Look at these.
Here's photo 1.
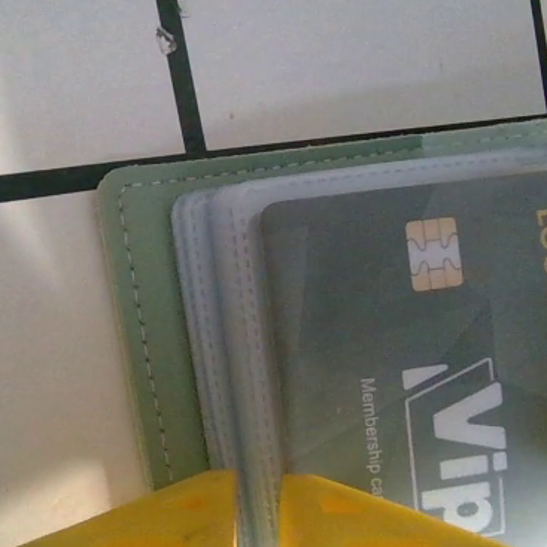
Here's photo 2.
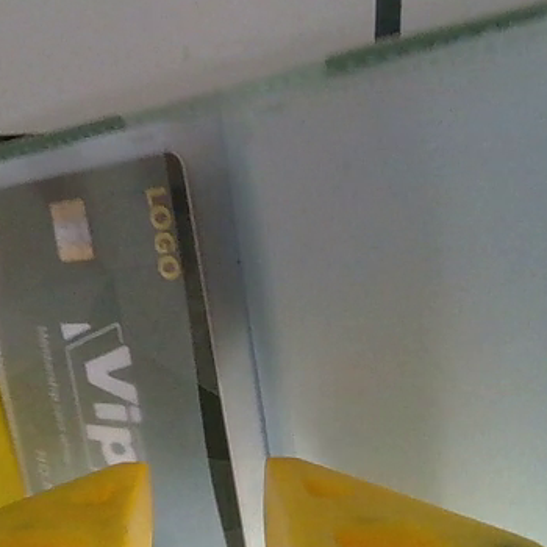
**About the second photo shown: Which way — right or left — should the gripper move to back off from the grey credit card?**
right

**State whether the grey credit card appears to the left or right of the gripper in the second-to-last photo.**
right

